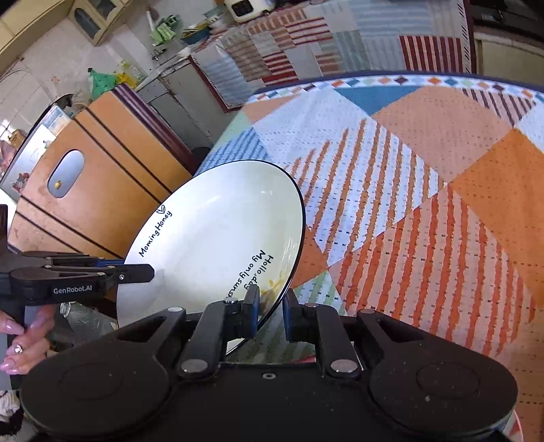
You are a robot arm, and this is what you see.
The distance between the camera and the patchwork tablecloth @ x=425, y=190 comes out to 17 centimeters.
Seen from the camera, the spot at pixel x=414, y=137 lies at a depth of 20 centimeters.
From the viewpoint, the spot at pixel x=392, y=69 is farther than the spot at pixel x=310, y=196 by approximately 55 centimeters.
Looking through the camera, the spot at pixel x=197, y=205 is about 25 centimeters away.
